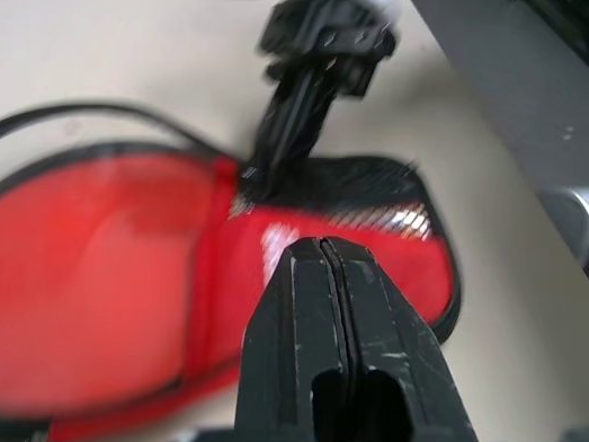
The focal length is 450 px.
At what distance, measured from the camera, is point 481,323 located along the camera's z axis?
21.0 cm

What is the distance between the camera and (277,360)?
2.45 inches

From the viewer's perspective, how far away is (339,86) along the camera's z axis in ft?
0.734

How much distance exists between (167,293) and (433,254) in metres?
0.125

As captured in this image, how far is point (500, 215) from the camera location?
0.811 ft

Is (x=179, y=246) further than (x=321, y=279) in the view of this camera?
Yes

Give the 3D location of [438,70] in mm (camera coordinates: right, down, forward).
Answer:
(110, -115, 339)

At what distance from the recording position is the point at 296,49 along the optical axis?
0.206 metres

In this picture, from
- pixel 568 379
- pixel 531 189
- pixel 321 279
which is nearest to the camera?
pixel 321 279

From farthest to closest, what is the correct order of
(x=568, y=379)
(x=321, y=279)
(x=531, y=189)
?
1. (x=531, y=189)
2. (x=568, y=379)
3. (x=321, y=279)

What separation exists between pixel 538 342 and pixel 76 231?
22.8cm

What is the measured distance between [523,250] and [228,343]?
158 mm

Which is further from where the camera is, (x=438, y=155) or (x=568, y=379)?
(x=438, y=155)

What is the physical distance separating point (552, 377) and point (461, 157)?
5.39 inches

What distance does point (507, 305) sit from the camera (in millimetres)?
214

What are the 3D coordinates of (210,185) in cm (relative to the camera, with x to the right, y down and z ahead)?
(-4.8, -2.0, 25.0)

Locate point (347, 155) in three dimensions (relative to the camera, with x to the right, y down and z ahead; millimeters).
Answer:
(33, -42, 282)

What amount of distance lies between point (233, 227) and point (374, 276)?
156 millimetres

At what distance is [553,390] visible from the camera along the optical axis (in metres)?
0.189

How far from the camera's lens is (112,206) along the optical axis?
229mm

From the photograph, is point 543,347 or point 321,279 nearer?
point 321,279

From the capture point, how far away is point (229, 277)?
0.666 ft
